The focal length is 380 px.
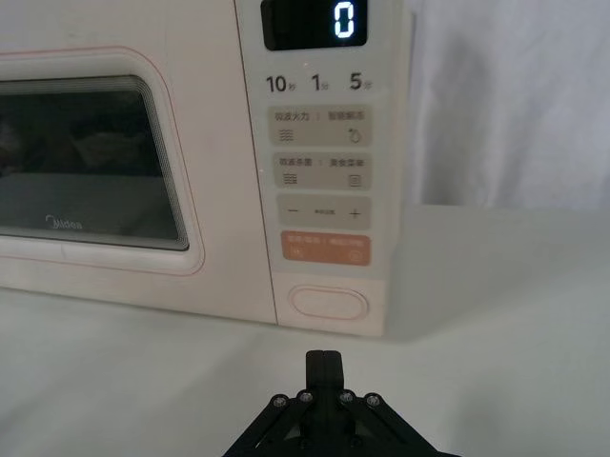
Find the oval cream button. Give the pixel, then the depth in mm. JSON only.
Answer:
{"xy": [329, 301], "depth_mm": 264}

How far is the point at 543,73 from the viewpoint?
0.448 meters

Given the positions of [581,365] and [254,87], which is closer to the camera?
[254,87]

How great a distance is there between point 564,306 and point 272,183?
0.871 feet

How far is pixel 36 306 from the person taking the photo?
347 mm

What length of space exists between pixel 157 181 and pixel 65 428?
171mm

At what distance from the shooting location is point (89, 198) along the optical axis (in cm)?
28.1

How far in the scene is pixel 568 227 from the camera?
415 mm

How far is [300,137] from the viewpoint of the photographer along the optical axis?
0.210 meters

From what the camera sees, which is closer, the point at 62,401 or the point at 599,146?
the point at 62,401

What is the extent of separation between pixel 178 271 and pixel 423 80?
0.395 meters

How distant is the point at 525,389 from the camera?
24.5cm

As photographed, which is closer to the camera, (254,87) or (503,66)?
(254,87)

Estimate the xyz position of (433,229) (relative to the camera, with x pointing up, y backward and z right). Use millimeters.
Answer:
(1, -427, 147)

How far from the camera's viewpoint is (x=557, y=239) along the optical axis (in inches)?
15.59

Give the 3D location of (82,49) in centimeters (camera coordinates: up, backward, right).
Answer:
(10.4, -21.3, -12.7)

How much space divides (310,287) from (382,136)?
11.5cm

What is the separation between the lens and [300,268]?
255 millimetres
